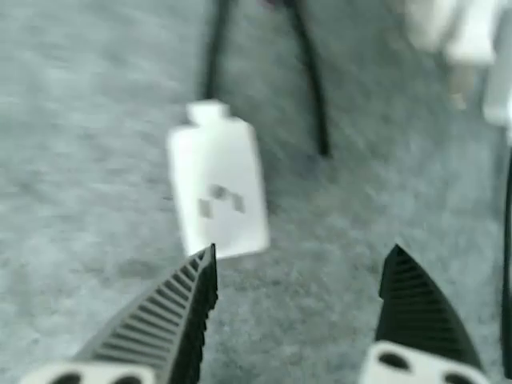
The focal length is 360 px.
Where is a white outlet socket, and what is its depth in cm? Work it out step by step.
Position in the image: (218, 200)
Opposite edges: (205, 100), (226, 257)
Size in the image = √((226 − 205)² + (257 − 100)²) = 158 px
True size ≈ 5.9 cm
Distance from the camera = focal length × true size / size in the image = 360 × 5.9 / 158 = 13.4 cm
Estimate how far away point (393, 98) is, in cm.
12.6
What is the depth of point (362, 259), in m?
0.15
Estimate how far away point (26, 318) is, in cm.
15.1
